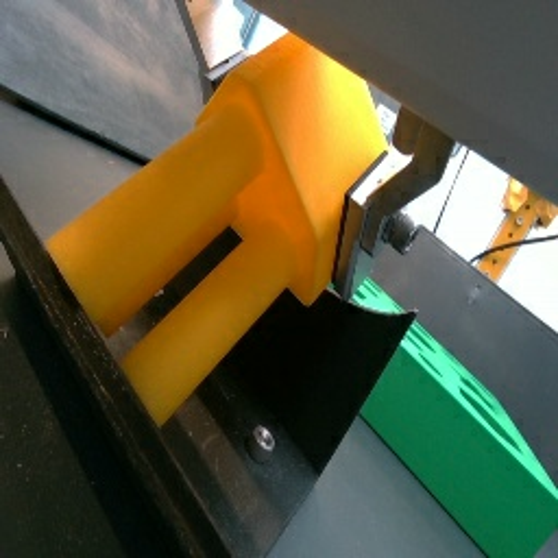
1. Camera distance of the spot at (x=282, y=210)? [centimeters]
11.2 cm.
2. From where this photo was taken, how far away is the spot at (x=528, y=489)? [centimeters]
20.6 cm.
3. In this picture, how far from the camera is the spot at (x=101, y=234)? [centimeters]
8.8 cm.
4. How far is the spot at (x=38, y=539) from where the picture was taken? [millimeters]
77 mm.
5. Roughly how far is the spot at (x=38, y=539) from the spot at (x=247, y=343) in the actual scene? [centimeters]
10.0 cm.
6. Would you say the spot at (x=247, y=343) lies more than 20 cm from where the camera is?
No.
